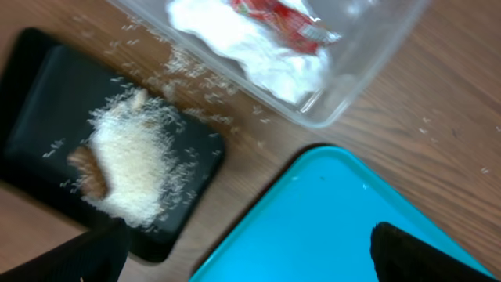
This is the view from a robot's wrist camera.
In the gripper's frame, the red wrapper's up/down displacement from the approach line is 5.7 cm up.
Along where the gripper points, the separation between its tips and the red wrapper is 21.6 cm.
The axial distance from the jaws to the black tray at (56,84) is 24.7 cm.
To line the gripper up with the red wrapper, it needs to move 5.3 cm to the right.
The side-to-side move that centers the gripper on the black tray is 24.8 cm to the left.
